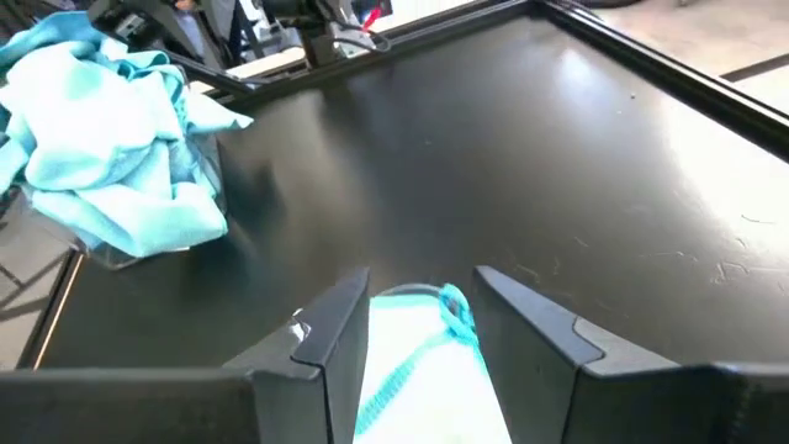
Along the camera's viewing axis, the pale-blue cloth at pixel (107, 123) is 34.3 centimeters out.
Aligning the claw with the pale-blue cloth at pixel (107, 123) in the end effector's frame takes 25.6 centimeters to the left and 1.4 centimeters up.
